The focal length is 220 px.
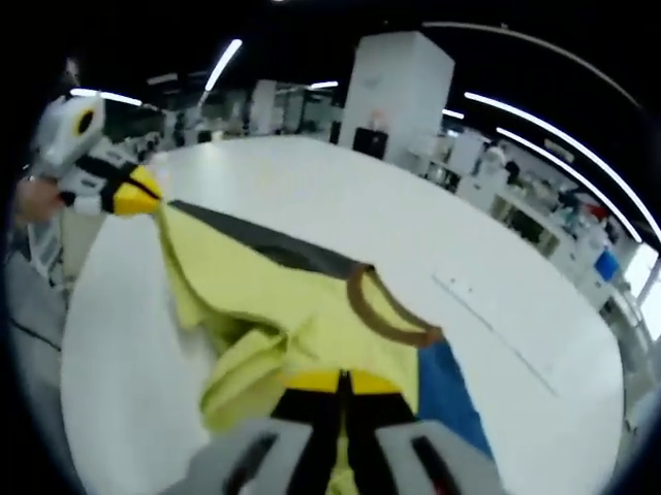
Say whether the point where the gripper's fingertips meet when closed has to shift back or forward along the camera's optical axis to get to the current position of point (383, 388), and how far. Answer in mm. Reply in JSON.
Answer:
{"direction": "back", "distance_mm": 44}

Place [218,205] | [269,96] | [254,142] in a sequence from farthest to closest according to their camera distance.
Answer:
[269,96]
[254,142]
[218,205]

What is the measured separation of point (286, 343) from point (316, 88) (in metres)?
6.001

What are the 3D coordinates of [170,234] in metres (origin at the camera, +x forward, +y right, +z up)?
(0.147, -0.149, 0.029)

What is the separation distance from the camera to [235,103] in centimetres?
363.4

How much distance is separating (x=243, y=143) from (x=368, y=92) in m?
2.096

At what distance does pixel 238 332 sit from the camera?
0.602 feet

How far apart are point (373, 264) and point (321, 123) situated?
17.860 ft

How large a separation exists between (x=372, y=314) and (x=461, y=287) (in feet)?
0.571

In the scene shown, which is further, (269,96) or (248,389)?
(269,96)

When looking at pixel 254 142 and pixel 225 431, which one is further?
pixel 254 142

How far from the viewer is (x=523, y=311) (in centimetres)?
28.2

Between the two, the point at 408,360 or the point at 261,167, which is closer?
the point at 408,360

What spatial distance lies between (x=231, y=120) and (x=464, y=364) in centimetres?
585.9

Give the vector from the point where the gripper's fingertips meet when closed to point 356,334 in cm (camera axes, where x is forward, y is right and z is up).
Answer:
(8.2, 0.5, -1.2)

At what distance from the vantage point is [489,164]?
1.622 metres

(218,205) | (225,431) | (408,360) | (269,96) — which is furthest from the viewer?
(269,96)

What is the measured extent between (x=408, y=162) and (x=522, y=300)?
269.8 cm

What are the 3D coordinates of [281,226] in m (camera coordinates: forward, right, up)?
(0.356, -0.101, 0.070)

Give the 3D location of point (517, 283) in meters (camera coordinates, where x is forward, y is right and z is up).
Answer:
(0.354, 0.386, -0.034)

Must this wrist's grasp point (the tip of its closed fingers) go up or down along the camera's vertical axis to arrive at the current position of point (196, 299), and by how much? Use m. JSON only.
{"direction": "up", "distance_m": 0.026}

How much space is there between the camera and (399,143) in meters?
2.292

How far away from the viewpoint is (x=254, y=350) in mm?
162

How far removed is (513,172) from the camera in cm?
374.8

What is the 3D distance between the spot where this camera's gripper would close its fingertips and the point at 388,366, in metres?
0.077

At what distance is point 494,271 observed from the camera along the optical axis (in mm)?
368

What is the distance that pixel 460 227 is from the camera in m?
0.512
